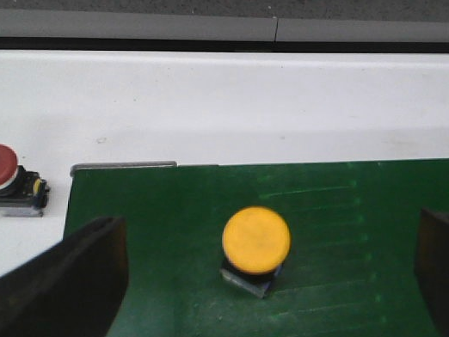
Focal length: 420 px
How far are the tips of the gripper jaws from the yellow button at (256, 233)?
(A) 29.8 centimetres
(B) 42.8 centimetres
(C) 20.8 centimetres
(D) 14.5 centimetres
(D)
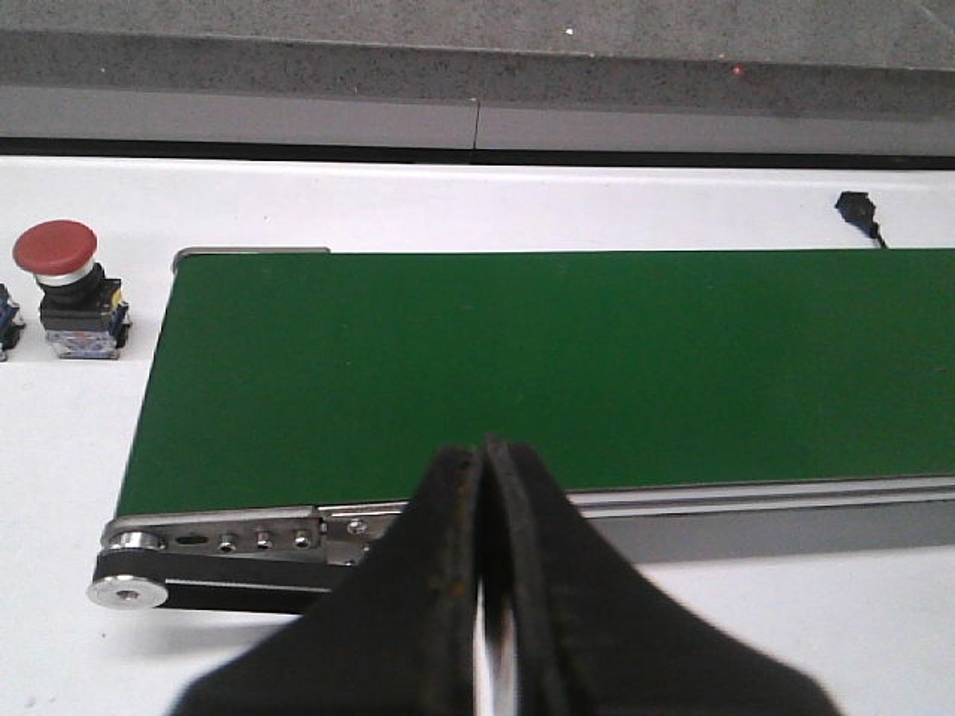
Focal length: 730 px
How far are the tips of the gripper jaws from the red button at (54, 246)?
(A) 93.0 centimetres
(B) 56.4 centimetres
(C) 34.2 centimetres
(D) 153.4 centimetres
(C)
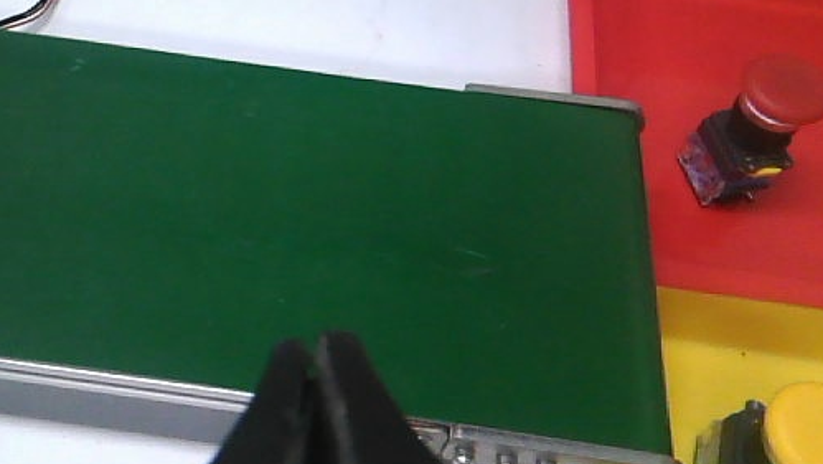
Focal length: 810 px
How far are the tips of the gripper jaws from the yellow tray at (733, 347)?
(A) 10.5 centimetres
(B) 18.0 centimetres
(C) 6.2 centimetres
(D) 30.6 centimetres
(D)
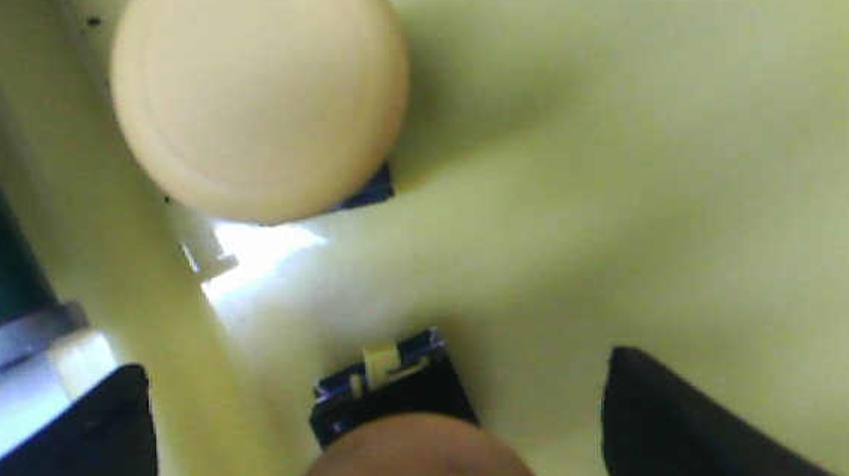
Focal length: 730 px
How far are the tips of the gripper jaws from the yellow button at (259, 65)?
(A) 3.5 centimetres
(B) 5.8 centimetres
(B)
